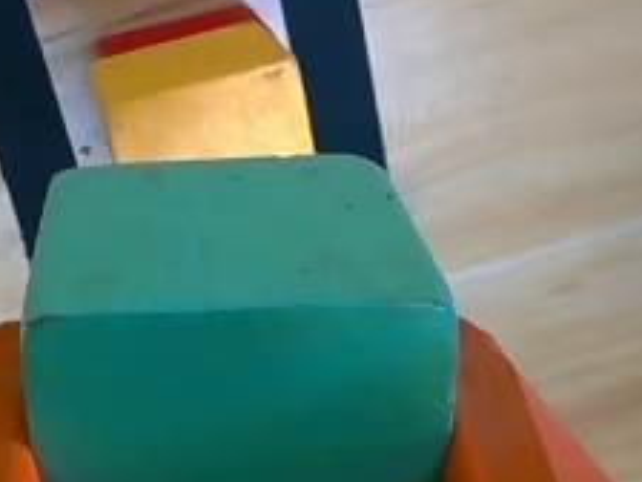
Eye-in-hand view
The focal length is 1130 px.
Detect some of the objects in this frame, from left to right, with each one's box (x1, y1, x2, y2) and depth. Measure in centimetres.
yellow block: [92, 20, 315, 161], 21.5 cm
red block: [97, 6, 261, 57], 28.9 cm

